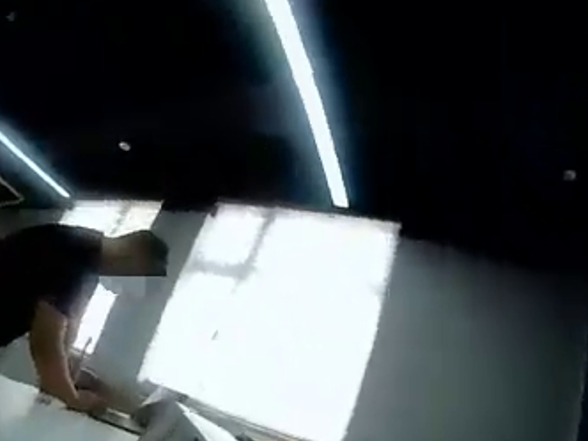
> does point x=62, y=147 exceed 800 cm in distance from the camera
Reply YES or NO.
NO
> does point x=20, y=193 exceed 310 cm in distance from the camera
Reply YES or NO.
YES
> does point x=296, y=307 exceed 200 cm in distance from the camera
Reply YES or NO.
YES
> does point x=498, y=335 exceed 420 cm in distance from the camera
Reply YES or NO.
NO
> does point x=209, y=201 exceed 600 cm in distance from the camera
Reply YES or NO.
NO
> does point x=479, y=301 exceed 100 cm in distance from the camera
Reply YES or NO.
YES
